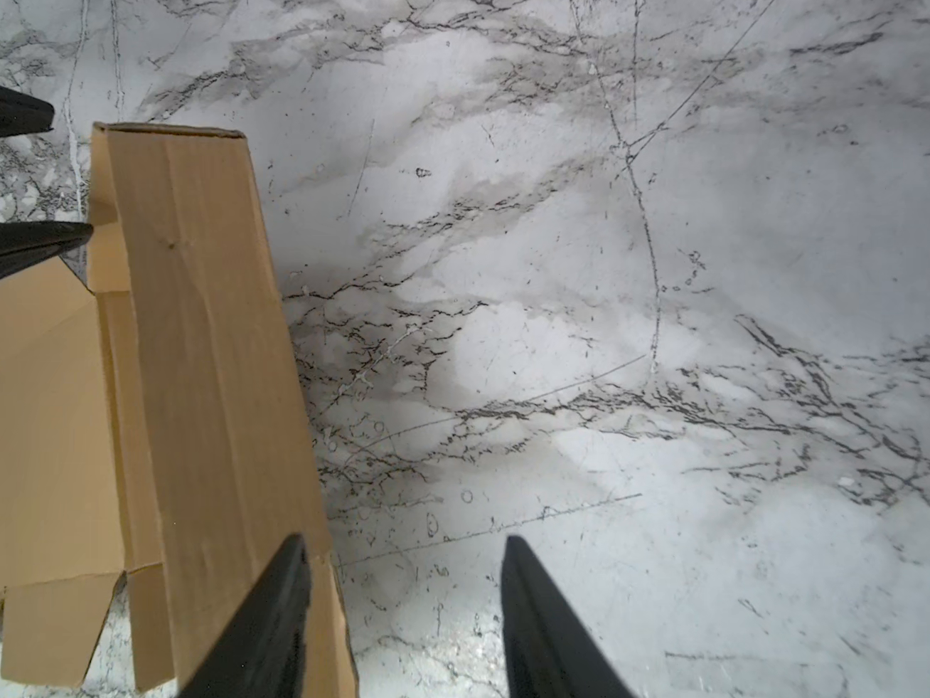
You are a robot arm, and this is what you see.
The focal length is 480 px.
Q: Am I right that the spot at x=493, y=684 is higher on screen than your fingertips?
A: no
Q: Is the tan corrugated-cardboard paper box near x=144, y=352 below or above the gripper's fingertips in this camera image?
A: above
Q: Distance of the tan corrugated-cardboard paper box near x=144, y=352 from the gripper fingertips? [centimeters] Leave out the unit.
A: 10.6
